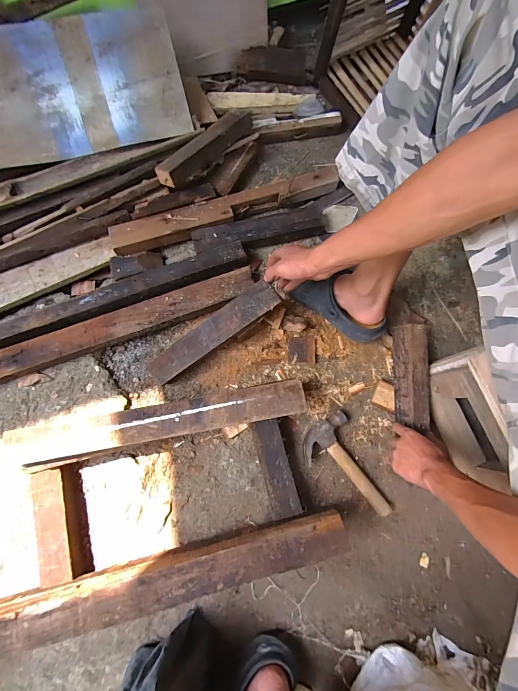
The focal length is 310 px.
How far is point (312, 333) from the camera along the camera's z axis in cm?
72.1

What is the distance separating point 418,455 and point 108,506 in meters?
0.600

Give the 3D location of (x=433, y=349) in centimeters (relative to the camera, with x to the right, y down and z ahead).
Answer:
(39.4, 1.0, 71.9)

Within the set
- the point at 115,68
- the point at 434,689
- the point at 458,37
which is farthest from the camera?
the point at 115,68

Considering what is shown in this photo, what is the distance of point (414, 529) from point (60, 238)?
994mm

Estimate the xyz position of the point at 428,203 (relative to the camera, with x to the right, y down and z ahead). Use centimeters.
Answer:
(17.8, -14.9, 33.6)

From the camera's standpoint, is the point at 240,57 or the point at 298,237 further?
the point at 240,57

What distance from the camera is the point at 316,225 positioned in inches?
28.90

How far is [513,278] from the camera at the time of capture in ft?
1.167

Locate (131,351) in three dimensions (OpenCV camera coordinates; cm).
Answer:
(-29.9, 1.6, 73.2)

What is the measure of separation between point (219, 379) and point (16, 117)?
735mm

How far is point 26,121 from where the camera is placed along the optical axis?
2.287 feet

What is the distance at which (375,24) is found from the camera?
83.4 cm

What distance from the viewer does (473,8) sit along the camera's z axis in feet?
0.946

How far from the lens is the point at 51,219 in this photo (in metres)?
0.732

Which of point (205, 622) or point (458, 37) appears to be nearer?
point (458, 37)

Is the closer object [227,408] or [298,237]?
[227,408]

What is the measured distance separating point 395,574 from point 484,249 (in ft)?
2.046

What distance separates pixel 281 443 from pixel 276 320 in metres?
0.267

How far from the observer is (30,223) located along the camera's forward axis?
72.8 cm

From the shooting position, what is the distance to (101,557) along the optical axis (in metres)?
0.610

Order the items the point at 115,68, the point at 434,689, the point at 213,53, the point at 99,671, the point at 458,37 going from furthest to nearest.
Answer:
the point at 213,53
the point at 115,68
the point at 99,671
the point at 434,689
the point at 458,37

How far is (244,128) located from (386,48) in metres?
0.514
